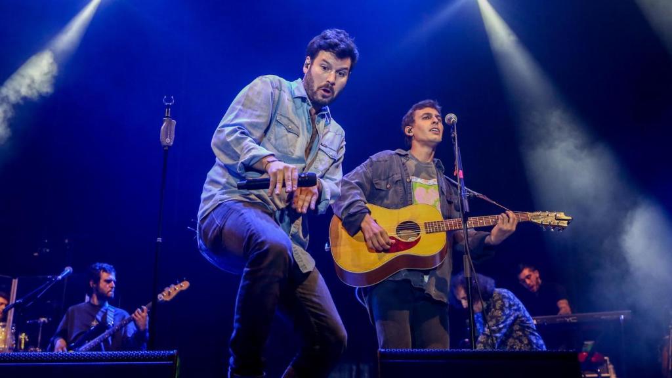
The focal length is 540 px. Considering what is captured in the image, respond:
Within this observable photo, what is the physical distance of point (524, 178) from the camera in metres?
8.73

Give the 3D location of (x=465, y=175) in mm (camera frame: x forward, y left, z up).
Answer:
(8680, -2101, 218)

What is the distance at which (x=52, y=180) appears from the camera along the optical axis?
8.12 metres

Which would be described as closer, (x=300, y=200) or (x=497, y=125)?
(x=300, y=200)

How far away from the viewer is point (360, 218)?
4.47m

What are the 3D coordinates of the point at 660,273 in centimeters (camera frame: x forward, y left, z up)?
(893, -541, -142)

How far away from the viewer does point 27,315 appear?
27.7ft

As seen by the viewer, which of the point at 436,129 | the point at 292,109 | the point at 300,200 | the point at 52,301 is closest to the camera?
the point at 300,200

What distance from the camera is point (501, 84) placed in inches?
329

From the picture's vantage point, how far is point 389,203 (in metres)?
4.84

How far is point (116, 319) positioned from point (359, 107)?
4.77m

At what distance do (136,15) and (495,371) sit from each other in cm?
713

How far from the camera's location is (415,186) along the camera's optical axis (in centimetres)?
488

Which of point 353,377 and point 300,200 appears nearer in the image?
point 300,200

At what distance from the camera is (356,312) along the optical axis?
296 inches

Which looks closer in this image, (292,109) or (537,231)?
(292,109)

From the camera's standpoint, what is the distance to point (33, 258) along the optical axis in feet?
29.0

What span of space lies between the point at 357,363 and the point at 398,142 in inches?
128

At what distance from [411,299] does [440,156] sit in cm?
435

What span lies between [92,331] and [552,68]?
25.8ft

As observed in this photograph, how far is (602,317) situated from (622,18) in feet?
14.5

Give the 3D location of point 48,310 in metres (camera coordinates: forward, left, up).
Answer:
(8.45, 4.54, -1.92)

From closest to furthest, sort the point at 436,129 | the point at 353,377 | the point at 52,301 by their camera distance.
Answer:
the point at 436,129, the point at 353,377, the point at 52,301
